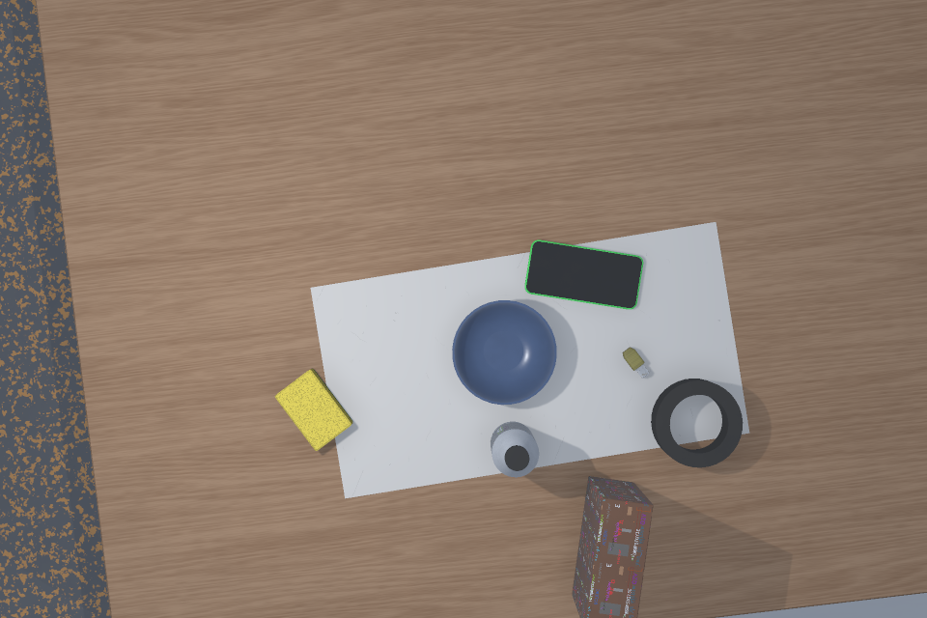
The estimated distance from the bowl near (504, 352) to the box near (611, 549) is 1 foot.
The distance of the phone near (583, 274) from point (600, 512) is about 1 foot.
Point (323, 232) has a depth from the camera of 7 feet.
Point (467, 204) lies at a distance from point (669, 317) of about 1 foot.
